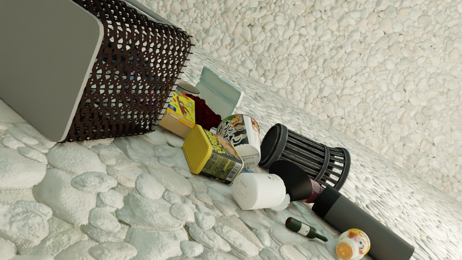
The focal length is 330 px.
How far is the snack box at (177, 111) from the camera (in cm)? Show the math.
Opposite edges: (189, 97), (171, 132)
Actual span ≈ 10.3 cm
Span in the image = √((189 - 171)² + (132 - 97)²) = 39 px
Distance from the camera = focal length × actual span / span in the image = 330 × 10.3 / 39 = 87.2 cm
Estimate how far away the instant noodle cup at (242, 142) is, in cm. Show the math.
Opposite edges: (222, 119), (258, 164)
Actual span ≈ 15.2 cm
Span in the image = √((258 - 222)² + (164 - 119)²) = 58 px
Distance from the camera = focal length × actual span / span in the image = 330 × 15.2 / 58 = 86.5 cm
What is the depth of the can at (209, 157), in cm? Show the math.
Opposite edges: (183, 142), (240, 173)
Actual span ≈ 14.9 cm
Span in the image = √((240 - 183)² + (173 - 142)²) = 65 px
Distance from the camera = focal length × actual span / span in the image = 330 × 14.9 / 65 = 75.6 cm
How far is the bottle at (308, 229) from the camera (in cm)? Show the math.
Opposite edges: (285, 221), (327, 241)
Actual span ≈ 10.2 cm
Span in the image = √((327 - 285)² + (241 - 221)²) = 47 px
Distance from the camera = focal length × actual span / span in the image = 330 × 10.2 / 47 = 71.6 cm
